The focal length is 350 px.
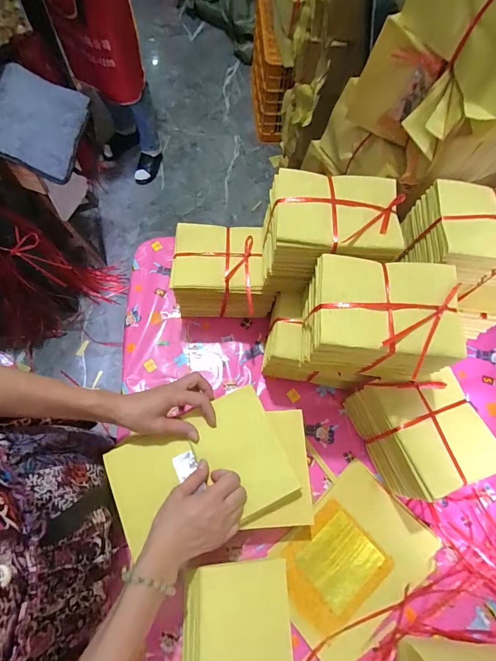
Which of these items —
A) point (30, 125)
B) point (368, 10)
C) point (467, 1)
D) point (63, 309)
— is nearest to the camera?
point (467, 1)

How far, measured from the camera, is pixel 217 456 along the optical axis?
496 millimetres

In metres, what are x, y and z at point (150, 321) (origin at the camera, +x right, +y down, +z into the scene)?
(-0.180, -0.017, 0.653)

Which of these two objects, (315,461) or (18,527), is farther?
(315,461)

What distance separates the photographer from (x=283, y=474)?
0.480 metres

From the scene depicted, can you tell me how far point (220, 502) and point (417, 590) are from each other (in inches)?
13.49

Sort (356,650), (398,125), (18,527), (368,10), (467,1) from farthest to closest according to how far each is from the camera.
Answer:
(368,10), (398,125), (356,650), (467,1), (18,527)

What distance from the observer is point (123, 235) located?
5.135ft

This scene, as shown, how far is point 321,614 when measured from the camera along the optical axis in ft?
1.621

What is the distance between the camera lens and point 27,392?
398mm

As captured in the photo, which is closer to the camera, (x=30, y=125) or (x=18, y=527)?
(x=18, y=527)

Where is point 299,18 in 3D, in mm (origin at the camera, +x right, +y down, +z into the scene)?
(177, -1072, 1226)

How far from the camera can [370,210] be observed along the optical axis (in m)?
0.451

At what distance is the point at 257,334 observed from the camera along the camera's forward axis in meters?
0.656

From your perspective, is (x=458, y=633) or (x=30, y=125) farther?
(x=30, y=125)

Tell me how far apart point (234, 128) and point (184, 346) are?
1573mm

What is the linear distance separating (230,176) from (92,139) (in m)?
0.668

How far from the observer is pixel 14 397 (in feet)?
1.280

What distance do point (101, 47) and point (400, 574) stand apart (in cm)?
166.2

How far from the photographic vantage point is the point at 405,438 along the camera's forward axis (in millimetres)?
466

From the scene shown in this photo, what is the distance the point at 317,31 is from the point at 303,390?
1170mm

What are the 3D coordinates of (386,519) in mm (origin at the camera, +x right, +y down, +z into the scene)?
(213, 292, 545)

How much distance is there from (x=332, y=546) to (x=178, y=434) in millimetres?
290
